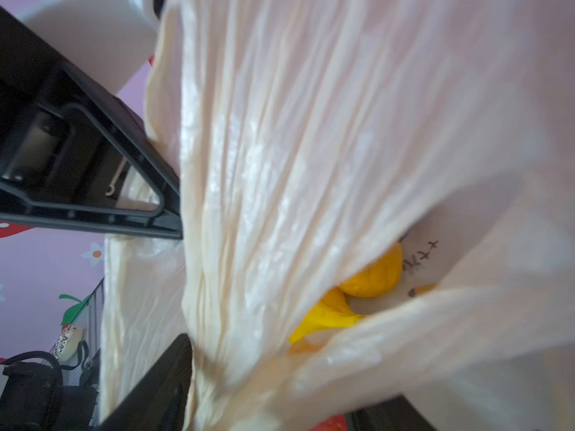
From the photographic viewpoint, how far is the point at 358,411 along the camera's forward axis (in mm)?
75

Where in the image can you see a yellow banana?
(327, 317)

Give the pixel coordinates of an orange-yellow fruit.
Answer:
(375,276)

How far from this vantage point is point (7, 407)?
0.919 feet

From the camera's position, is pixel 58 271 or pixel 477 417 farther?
pixel 58 271

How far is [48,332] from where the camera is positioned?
0.567 meters

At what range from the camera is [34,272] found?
503 millimetres

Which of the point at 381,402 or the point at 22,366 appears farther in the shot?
the point at 22,366

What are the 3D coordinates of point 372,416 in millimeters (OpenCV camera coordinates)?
(21, 48, 65)

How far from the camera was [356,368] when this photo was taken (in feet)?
0.262

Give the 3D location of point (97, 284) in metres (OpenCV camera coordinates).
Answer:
(-0.510, 0.173, 0.601)

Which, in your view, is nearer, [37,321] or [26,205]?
[26,205]

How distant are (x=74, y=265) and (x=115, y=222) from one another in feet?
2.170

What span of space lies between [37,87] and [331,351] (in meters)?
0.144

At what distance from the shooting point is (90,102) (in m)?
0.090

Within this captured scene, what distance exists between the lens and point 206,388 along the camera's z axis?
0.267ft

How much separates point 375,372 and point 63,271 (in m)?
0.742

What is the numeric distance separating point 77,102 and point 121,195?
0.039 metres

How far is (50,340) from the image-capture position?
1.890 ft
